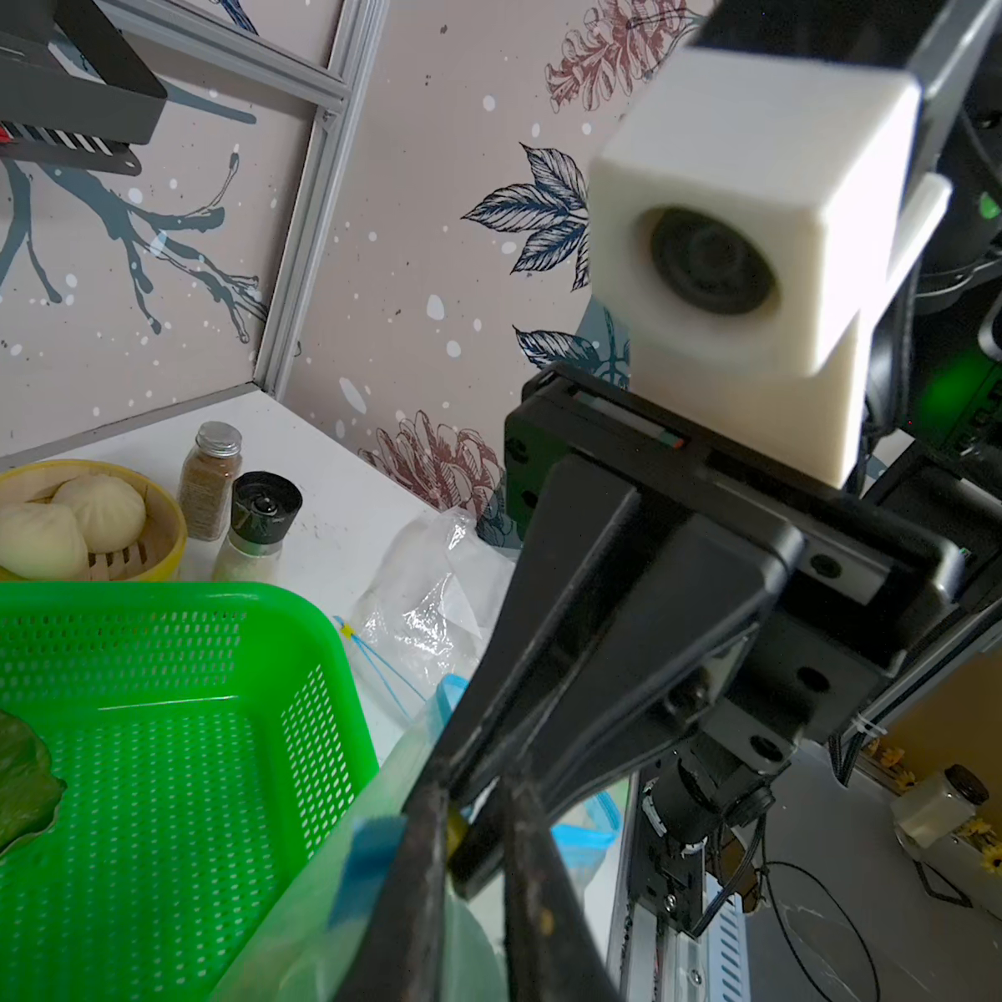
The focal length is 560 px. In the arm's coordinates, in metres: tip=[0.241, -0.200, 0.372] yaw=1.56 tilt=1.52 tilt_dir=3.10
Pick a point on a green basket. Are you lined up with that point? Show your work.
Green basket: at (184, 690)
Going straight down, the gripper lands: below the picture
Error right in the picture ~ -0.110 m
Error up in the picture ~ 0.267 m
Picture right, in the arm's axes = (cos(yaw), sin(yaw)) = (cos(1.56), sin(1.56)) = (0.011, 1.000)
Picture up, in the arm's axes = (-sin(yaw), cos(yaw)) = (-1.000, 0.011)
Move = error right * picture right + error up * picture up = -0.110 * (0.011, 1.000) + 0.267 * (-1.000, 0.011) = (-0.268, -0.107) m
Goal = tip + move = (0.241, -0.200) + (-0.268, -0.107) = (-0.027, -0.307) m
Length of the move = sqrt((-0.268)**2 + (-0.107)**2) = 0.289 m
Lined up (within 0.02 m)? 0.289 >= 0.02, so no
